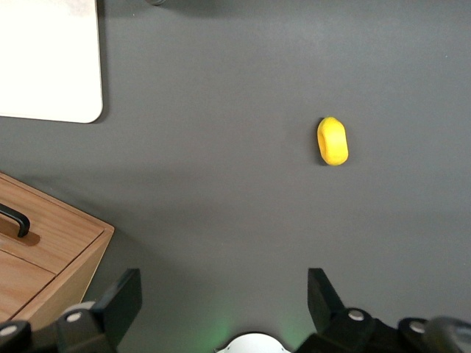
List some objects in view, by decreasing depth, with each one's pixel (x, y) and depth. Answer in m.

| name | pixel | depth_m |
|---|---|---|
| white rectangular board | [50, 70] | 0.478 |
| yellow oval object | [331, 133] | 0.469 |
| wooden drawer box | [45, 271] | 0.404 |

